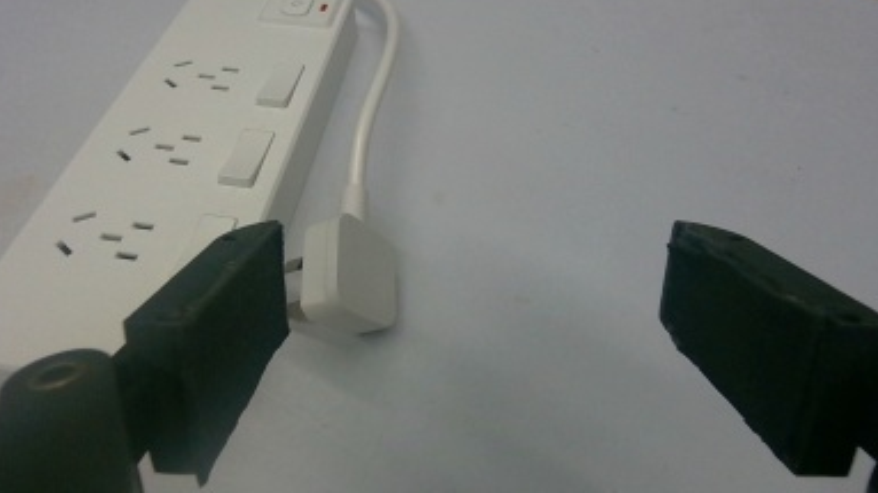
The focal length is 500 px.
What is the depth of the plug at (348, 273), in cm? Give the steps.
Actual size ≈ 4.0 cm
Endpoints: (348, 214), (348, 331)
Apparent size = 331 - 214 = 117 px
Depth = focal length · actual size / apparent size = 500 · 4.0 / 117 = 17.1 cm
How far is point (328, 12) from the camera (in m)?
0.25
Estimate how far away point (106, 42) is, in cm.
27.8
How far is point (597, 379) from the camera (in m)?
0.18
